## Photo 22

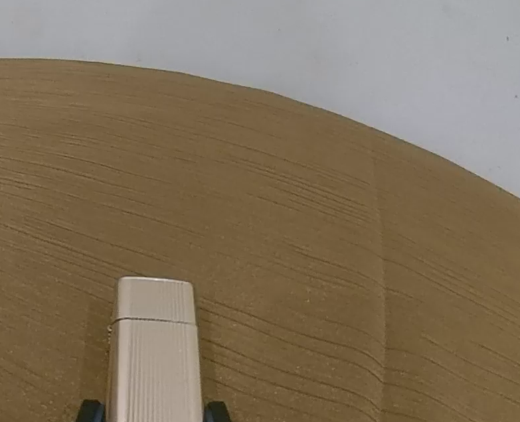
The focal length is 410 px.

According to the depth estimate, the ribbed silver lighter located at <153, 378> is 10 centimeters from the camera.
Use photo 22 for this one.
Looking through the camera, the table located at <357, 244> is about 21 centimeters away.
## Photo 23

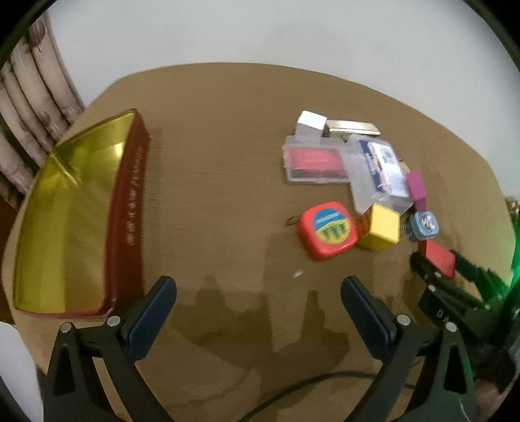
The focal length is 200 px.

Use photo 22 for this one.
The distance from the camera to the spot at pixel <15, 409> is 10 centimeters.
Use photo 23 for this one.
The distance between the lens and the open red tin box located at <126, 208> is 14 centimeters.
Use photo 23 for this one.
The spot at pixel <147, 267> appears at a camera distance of 15 centimeters.
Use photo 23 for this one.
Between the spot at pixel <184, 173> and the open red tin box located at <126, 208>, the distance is 8 centimeters.
